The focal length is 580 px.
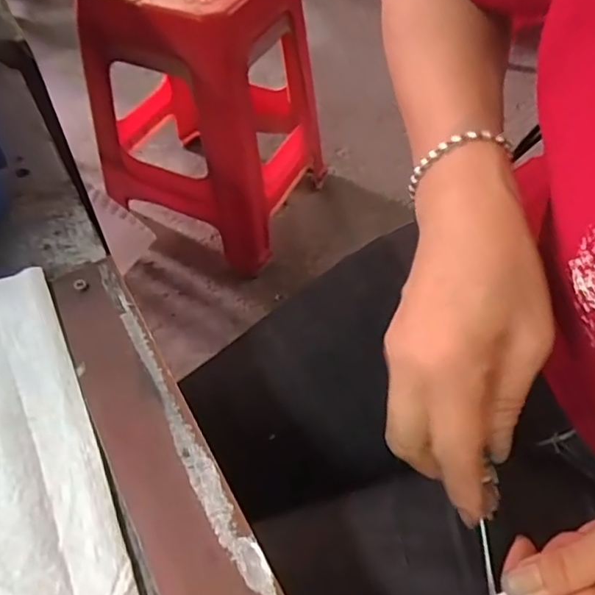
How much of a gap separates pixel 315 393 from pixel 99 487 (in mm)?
164

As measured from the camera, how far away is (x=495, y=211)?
0.828 feet

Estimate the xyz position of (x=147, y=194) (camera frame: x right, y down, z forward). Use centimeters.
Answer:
(-30.3, -20.9, 117.2)

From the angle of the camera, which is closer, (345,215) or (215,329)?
(215,329)

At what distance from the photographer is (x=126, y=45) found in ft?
3.27

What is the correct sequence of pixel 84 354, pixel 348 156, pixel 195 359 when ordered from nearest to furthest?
pixel 84 354 → pixel 195 359 → pixel 348 156

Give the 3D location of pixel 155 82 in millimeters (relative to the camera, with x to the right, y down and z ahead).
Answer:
(-317, -480, 1279)

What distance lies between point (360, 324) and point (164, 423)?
0.582 ft

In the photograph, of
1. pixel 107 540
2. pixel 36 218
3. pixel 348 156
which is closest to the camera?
pixel 107 540

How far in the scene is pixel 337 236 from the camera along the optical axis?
4.105 feet

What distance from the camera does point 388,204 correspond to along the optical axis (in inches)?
51.01

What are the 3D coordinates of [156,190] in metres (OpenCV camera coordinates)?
(-0.278, -0.212, 1.143)

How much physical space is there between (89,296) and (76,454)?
86 millimetres

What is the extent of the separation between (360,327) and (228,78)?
2.867ft

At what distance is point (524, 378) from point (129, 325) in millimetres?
186

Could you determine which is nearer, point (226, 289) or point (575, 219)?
point (575, 219)

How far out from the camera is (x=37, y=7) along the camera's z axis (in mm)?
2301

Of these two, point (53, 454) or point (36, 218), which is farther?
point (36, 218)

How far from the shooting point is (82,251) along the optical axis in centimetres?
32.6

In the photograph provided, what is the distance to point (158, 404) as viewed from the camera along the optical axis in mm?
262

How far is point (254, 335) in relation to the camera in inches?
17.05

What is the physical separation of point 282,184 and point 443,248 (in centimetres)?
91.7

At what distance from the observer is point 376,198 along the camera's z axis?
133.0cm
